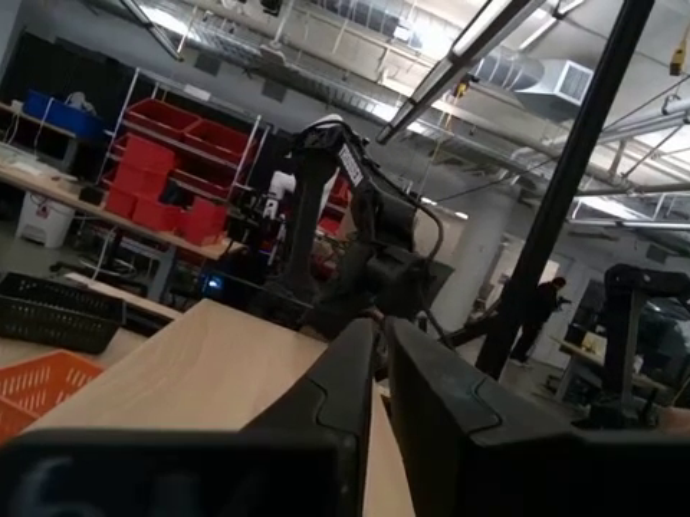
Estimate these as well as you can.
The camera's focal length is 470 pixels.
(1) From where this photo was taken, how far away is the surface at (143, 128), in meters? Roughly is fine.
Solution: Approx. 3.52m
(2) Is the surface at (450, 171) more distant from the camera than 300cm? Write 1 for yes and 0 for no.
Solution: 1
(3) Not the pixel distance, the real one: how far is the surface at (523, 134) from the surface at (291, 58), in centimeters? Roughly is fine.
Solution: Approx. 222cm
